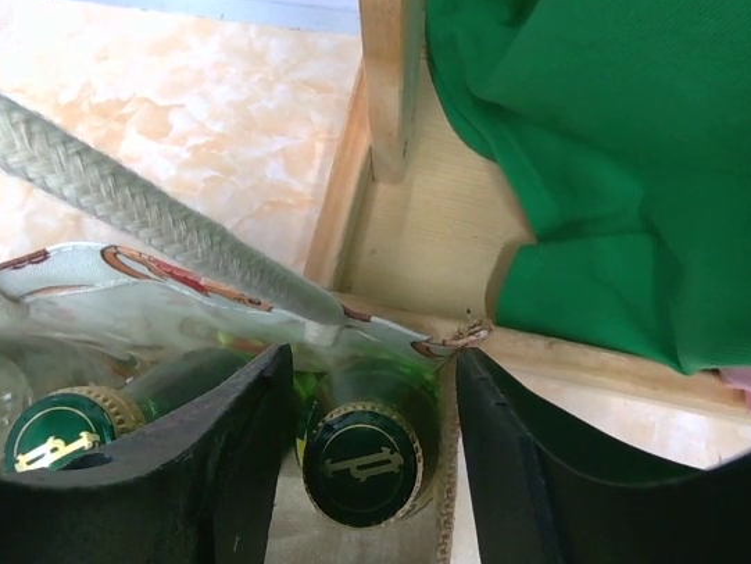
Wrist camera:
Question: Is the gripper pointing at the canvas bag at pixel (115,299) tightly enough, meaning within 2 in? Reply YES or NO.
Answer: NO.

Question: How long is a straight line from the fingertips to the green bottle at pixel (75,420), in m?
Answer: 0.073 m.

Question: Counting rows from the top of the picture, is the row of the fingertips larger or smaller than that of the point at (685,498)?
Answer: Smaller.

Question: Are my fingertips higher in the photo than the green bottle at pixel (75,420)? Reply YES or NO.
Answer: YES.

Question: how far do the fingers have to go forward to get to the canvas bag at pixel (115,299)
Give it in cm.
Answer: 4.7 cm.

